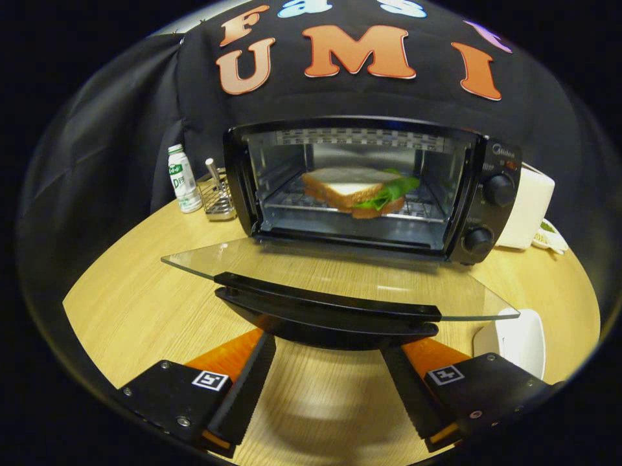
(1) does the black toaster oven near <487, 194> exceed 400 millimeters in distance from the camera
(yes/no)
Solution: no
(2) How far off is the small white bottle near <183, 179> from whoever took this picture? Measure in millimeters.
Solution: 400 millimeters
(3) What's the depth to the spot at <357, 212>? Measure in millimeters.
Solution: 226 millimeters
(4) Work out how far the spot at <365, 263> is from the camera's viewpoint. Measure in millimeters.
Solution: 262 millimeters
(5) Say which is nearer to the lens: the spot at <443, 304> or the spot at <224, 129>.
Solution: the spot at <443, 304>
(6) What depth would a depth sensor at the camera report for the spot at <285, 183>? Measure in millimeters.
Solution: 328 millimeters
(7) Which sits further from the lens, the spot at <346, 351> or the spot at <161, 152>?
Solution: the spot at <161, 152>
